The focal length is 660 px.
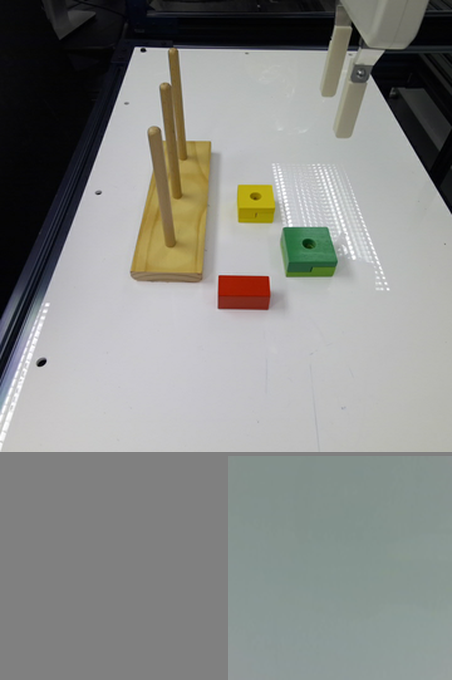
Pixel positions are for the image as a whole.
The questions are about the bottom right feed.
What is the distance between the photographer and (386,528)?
0.960 ft

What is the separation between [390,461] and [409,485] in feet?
0.044

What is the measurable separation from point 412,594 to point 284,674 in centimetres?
6.7

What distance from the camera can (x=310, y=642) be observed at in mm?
294

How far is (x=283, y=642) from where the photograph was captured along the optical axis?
29.4cm

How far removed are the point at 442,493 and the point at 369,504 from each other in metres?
0.033

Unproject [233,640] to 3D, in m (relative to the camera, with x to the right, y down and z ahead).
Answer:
(-0.047, 0.032, 0.293)

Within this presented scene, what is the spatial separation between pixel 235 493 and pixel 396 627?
93 mm

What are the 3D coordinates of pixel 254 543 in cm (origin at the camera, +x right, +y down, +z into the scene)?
(-3.8, -1.1, 29.1)

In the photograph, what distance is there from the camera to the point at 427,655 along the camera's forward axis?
0.296 m

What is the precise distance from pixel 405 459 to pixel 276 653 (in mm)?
103

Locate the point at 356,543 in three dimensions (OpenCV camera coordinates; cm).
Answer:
(0.7, -1.1, 29.3)

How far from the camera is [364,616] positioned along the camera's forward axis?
0.294 meters

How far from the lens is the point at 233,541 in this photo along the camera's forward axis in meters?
0.291

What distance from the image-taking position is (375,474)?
0.291m

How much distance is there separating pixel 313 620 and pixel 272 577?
0.087 feet

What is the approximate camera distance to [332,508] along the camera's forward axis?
291 mm

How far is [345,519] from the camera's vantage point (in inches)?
11.49
